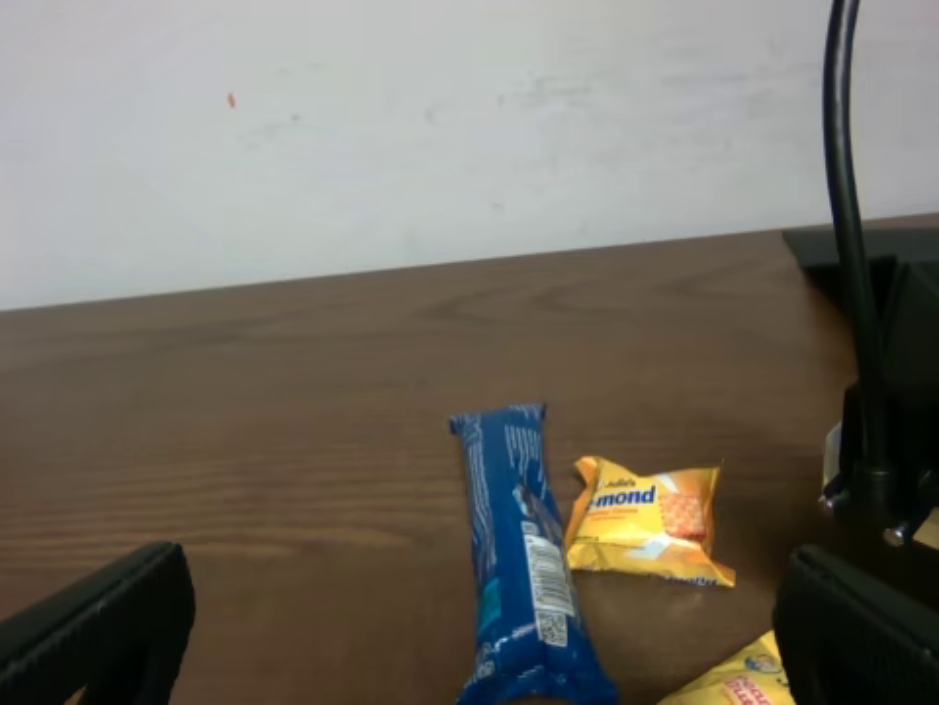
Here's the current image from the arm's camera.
What is the depth gap between the gripper fingertips and the small yellow almond packet near (x=640, y=521), along the approach direction only?
147 mm
Do I correct left or right to get aligned with the small yellow almond packet near (x=640, y=521)?
Right
In the gripper's own frame, what is the left/right and up/down move toward the yellow bag near (x=750, y=674)?
Right 95 mm, then down 124 mm
how far do I still have to push forward to be even with the yellow bag near (x=750, y=674)
77 mm
